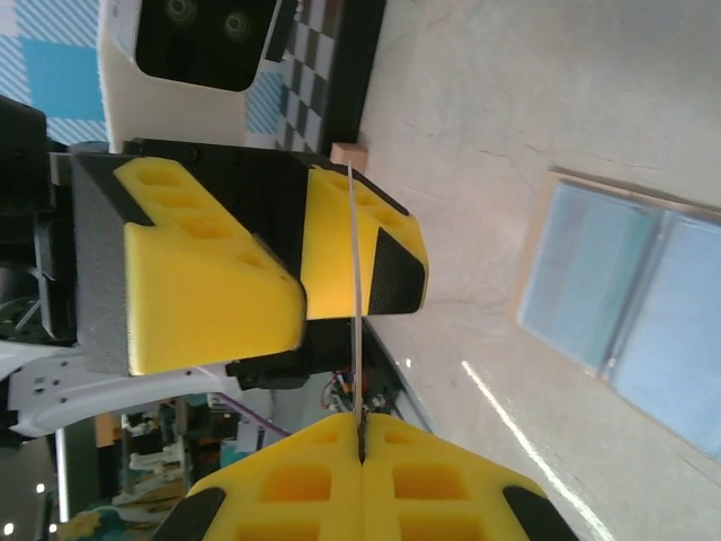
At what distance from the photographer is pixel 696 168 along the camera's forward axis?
0.655 ft

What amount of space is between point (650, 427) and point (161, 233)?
25.0 centimetres

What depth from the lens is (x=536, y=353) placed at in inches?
11.37

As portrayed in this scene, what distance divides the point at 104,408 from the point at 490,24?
458 millimetres

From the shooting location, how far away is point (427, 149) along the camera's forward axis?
1.259ft

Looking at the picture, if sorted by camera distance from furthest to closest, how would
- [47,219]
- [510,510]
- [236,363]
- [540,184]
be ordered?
1. [236,363]
2. [540,184]
3. [47,219]
4. [510,510]

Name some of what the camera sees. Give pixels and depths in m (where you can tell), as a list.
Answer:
- wallet (625, 306): 0.222 m
- card (357, 327)

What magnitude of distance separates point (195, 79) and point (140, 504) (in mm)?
3780

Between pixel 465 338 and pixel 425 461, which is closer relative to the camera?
pixel 425 461

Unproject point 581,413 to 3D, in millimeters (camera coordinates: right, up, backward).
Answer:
(135, -84, -261)

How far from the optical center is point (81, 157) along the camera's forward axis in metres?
0.107

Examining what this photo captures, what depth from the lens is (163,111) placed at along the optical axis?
14.5 centimetres

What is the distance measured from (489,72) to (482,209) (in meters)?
0.096

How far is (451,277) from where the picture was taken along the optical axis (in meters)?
0.365

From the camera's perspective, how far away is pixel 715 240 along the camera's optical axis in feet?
0.610

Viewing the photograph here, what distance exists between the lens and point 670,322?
0.203 m

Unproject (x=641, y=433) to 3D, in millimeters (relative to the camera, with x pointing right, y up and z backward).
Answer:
(150, -84, -230)

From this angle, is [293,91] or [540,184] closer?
[540,184]
